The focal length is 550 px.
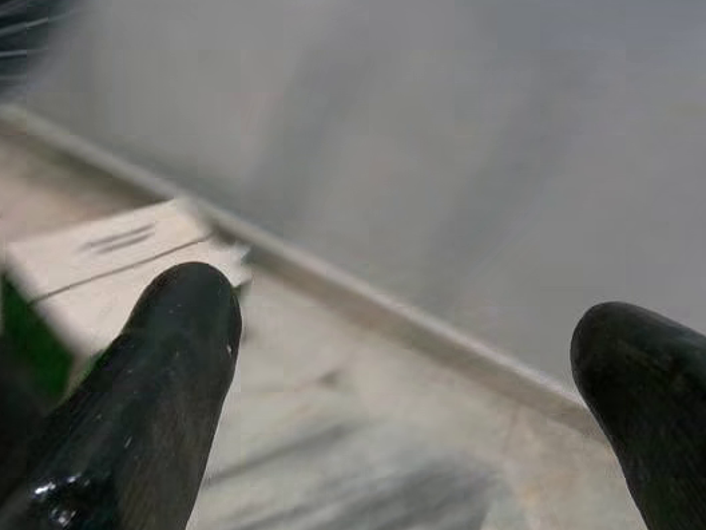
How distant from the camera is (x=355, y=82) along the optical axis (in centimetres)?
82.0

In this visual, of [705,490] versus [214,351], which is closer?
[705,490]

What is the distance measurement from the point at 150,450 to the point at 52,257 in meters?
0.791

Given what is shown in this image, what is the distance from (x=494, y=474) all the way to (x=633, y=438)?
1.009 meters

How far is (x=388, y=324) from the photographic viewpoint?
108.3 centimetres

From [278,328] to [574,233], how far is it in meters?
0.546

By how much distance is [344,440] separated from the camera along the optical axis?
0.918 m

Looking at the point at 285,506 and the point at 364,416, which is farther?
the point at 364,416

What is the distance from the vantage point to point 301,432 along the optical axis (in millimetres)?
898

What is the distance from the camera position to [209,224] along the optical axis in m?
1.037

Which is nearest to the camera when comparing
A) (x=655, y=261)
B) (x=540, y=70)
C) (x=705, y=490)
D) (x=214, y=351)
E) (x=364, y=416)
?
(x=705, y=490)

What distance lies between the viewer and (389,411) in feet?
3.254

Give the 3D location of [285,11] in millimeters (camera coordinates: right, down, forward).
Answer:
(-97, -367, 800)

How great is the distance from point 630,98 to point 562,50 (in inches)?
4.61

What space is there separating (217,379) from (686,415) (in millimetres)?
66

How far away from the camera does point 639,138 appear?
29.99 inches

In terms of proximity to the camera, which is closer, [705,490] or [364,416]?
[705,490]

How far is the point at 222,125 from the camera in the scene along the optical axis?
35.48 inches

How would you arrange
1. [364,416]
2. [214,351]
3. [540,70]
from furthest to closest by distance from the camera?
[364,416] → [540,70] → [214,351]

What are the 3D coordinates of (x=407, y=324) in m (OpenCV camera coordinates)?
(0.108, 0.119, 1.069)

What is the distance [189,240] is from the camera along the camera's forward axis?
0.845 meters

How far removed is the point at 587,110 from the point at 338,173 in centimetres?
38.8

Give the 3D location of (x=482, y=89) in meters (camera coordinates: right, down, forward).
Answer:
(0.187, -0.253, 0.782)
